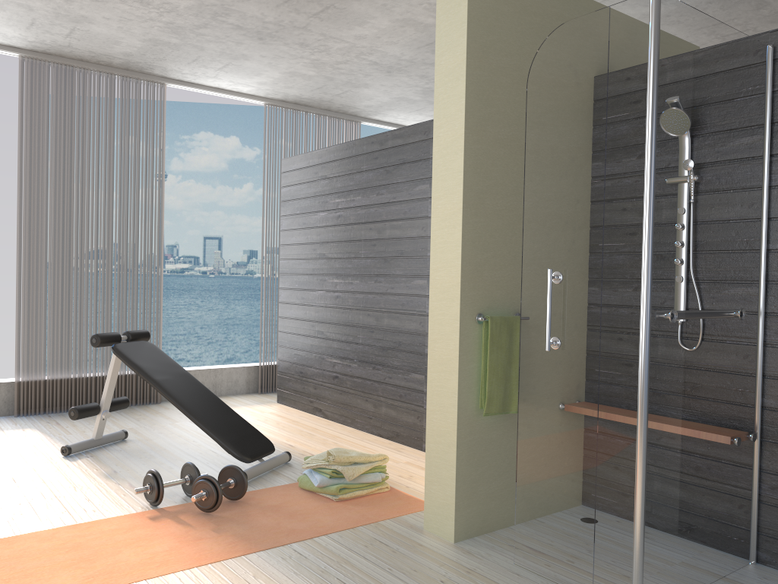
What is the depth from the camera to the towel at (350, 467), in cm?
360.7
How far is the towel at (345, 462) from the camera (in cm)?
357.9
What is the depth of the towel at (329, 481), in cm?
358.6
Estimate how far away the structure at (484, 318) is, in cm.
296.4
